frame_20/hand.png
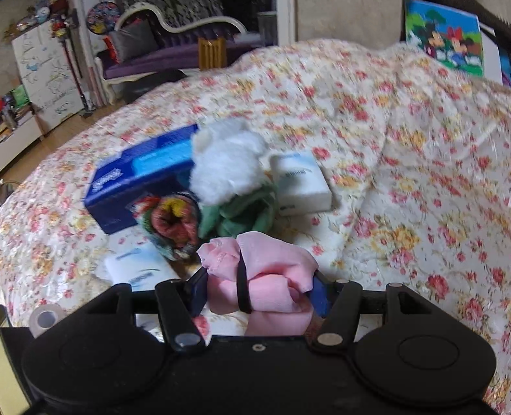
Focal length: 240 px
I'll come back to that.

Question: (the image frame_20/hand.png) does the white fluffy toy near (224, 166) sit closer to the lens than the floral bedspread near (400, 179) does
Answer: Yes

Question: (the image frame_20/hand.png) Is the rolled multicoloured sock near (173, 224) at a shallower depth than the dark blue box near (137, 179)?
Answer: Yes

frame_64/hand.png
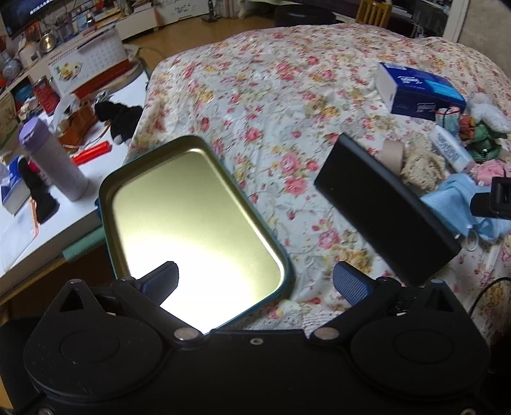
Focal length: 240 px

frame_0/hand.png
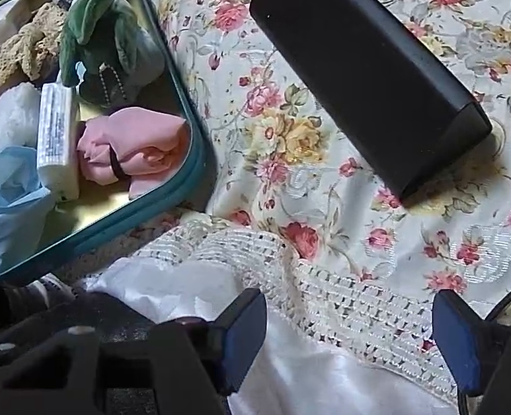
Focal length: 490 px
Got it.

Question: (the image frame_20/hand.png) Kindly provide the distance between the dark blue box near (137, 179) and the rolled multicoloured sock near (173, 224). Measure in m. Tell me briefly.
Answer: 0.080 m

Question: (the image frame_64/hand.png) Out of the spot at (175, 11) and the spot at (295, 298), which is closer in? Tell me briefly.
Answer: Pretty sure it's the spot at (295, 298).

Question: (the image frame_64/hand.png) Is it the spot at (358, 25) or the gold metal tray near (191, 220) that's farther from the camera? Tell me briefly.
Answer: The spot at (358, 25).

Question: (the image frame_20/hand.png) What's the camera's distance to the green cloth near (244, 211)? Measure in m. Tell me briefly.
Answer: The depth is 0.183 m.

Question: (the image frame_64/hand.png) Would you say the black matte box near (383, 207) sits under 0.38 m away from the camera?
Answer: Yes

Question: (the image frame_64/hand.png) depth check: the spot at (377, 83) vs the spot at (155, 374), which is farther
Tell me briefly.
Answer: I'd go with the spot at (377, 83).

